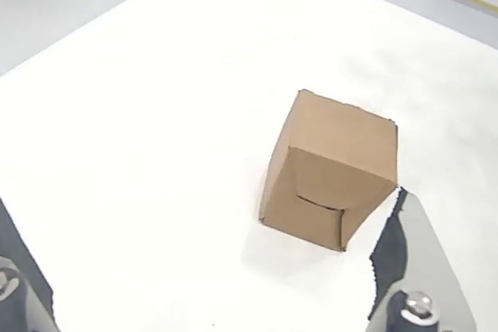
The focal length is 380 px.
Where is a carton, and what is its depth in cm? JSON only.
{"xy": [333, 170], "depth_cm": 25.8}
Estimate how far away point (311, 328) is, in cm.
26.3
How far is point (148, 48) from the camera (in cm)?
44.6
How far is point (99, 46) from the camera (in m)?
0.43
